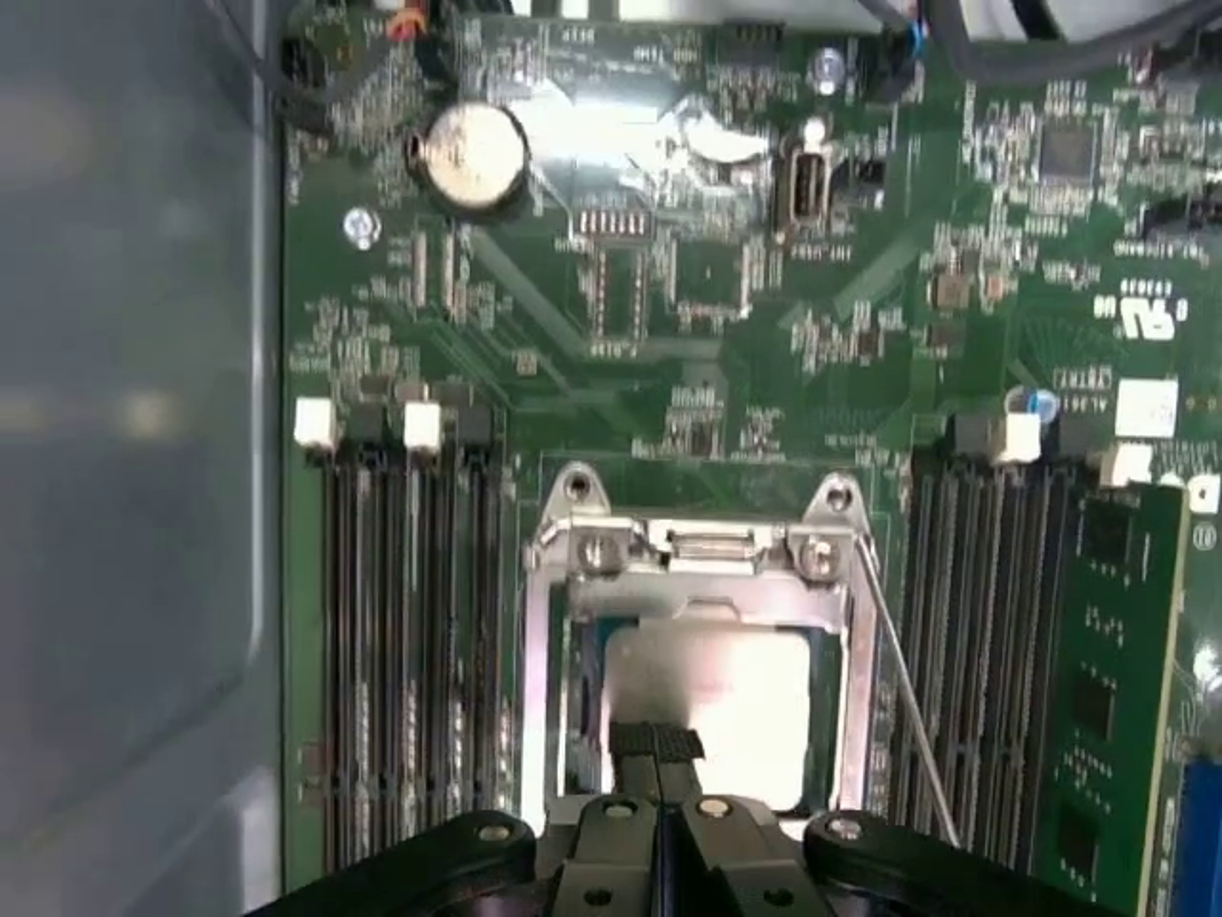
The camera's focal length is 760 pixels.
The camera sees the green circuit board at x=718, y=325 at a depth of 0.161 m.
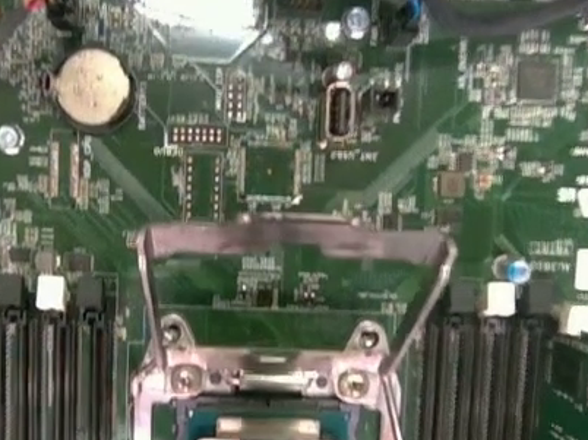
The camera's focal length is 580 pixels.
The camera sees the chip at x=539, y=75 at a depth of 0.164 m.
